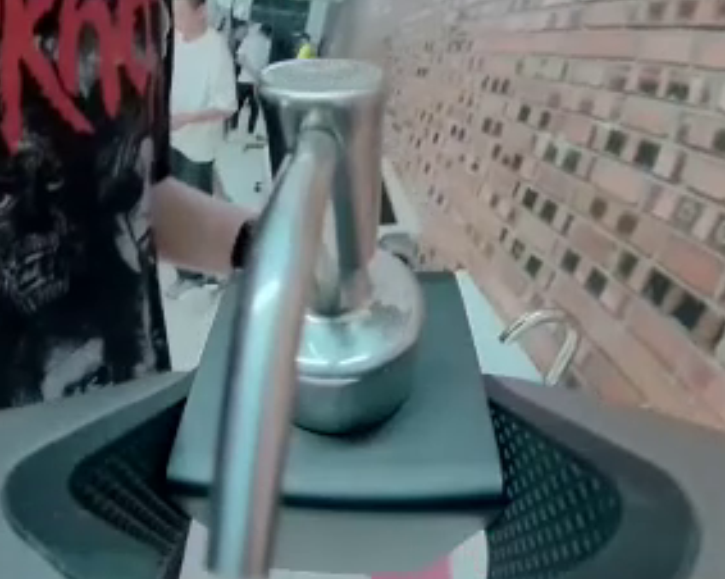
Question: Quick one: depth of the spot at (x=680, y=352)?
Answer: roughly 49.8 cm

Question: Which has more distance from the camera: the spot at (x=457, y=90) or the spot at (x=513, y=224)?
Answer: the spot at (x=457, y=90)

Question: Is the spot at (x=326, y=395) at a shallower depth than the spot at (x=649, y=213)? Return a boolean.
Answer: true

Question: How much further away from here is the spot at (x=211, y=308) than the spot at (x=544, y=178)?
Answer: roughly 105.6 cm

